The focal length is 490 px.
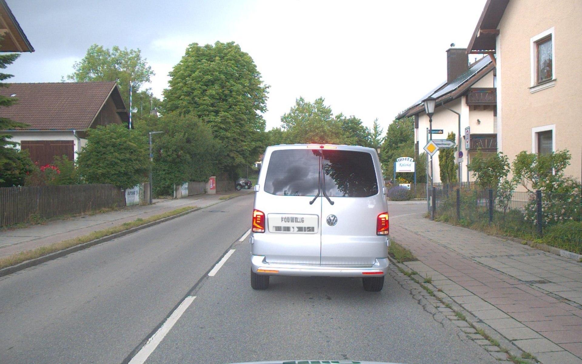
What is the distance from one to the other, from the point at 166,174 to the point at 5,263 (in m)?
26.0

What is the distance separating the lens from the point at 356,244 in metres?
6.05

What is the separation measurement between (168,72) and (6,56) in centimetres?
3761

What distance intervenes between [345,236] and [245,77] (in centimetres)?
4475

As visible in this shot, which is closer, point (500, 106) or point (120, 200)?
point (500, 106)

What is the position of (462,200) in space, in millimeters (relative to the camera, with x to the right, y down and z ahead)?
(6004, 715, 17615)

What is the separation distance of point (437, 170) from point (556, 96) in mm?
26173

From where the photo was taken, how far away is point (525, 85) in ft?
54.2

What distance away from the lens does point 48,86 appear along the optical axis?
4065cm

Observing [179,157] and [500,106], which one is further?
[179,157]

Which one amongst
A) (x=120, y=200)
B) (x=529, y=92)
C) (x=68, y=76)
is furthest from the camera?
(x=68, y=76)

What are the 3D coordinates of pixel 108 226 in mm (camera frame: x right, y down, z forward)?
(-5697, 1363, 14869)

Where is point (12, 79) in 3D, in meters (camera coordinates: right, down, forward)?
(-8.28, -2.79, 14.32)

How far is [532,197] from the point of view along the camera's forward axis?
1121cm

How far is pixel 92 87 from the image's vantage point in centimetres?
4041

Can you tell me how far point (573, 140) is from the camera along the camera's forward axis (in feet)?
46.1

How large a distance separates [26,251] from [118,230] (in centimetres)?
374

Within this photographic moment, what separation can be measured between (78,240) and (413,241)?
766cm

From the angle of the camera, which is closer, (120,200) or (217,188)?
(120,200)

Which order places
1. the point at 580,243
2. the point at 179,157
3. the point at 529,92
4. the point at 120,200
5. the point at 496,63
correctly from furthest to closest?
1. the point at 179,157
2. the point at 120,200
3. the point at 496,63
4. the point at 529,92
5. the point at 580,243

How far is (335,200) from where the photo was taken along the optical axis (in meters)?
6.05

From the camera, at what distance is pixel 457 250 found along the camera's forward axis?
10069 millimetres

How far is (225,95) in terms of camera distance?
47.1 meters
